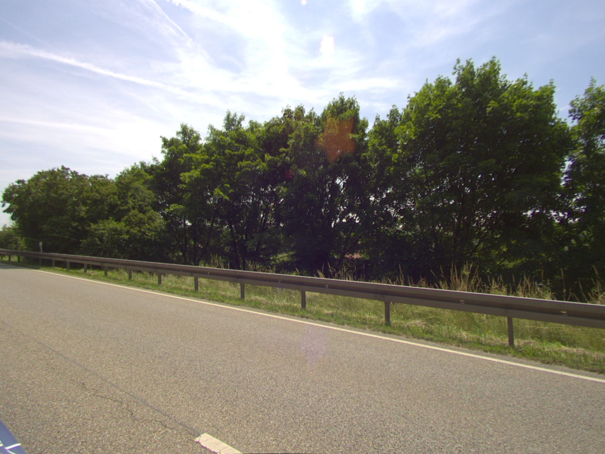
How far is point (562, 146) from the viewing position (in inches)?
553

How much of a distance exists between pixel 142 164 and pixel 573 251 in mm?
27005

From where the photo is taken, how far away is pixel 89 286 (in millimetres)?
11762

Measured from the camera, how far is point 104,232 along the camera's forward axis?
19.4 metres

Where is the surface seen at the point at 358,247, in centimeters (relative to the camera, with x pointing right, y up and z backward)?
(378, -139, -2583)

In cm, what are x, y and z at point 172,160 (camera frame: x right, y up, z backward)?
(-945, 465, -2689)

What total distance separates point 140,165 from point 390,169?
20756 mm

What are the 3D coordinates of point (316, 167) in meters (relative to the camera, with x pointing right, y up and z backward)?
(0.68, 2.90, -18.95)

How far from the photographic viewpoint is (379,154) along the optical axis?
17.6 meters

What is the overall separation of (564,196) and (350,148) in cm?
950

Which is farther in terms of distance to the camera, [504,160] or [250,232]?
[250,232]

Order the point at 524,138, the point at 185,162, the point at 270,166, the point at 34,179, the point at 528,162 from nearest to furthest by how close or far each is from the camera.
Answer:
the point at 528,162 < the point at 524,138 < the point at 270,166 < the point at 34,179 < the point at 185,162

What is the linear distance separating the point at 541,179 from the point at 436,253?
524 cm

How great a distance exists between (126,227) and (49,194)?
170 inches

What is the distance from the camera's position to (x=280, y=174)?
77.8 feet

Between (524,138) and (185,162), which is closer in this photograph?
(524,138)

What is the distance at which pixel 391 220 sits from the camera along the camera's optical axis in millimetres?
22325

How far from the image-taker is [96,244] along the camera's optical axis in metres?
18.7

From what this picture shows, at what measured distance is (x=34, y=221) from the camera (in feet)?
68.2

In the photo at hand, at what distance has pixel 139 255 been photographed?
20682 mm

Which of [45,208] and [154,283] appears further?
[45,208]

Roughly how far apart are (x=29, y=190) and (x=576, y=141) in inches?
974

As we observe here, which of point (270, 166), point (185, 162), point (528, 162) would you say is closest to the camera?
point (528, 162)
